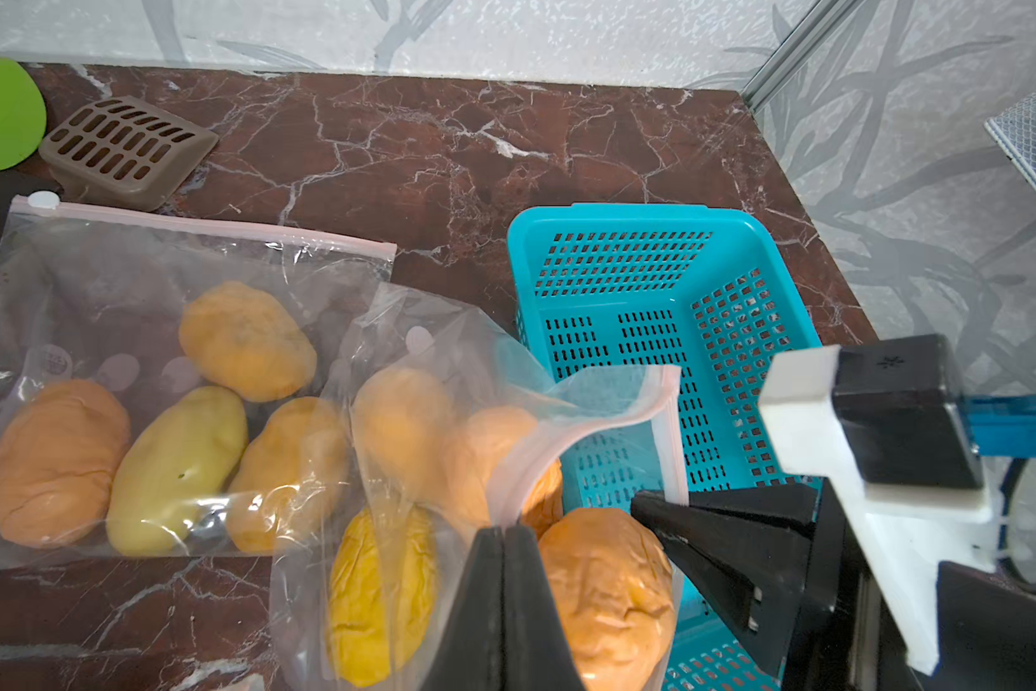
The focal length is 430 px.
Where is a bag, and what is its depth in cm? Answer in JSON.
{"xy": [153, 327], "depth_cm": 31.4}
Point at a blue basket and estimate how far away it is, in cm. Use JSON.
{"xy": [653, 284], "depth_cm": 44.6}
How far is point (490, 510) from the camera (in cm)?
10.3
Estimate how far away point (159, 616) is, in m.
0.259
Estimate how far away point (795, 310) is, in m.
0.371
